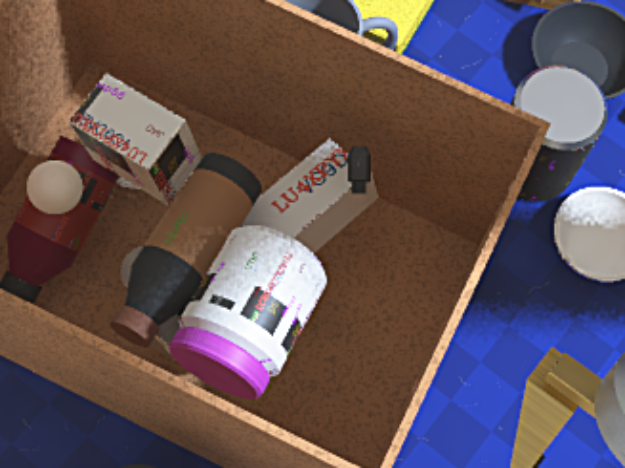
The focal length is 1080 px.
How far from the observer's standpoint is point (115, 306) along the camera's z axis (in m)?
0.865

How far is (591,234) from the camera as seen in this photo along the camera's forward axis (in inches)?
35.50

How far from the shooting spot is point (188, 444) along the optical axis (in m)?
0.802

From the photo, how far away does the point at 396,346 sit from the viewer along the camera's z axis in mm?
861

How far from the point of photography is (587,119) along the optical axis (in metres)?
0.822

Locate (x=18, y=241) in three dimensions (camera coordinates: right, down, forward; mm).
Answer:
(-220, 6, 826)

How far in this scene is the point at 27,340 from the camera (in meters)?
0.727

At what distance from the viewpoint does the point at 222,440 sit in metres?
0.713

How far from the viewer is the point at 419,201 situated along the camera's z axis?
877mm

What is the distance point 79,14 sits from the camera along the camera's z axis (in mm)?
874
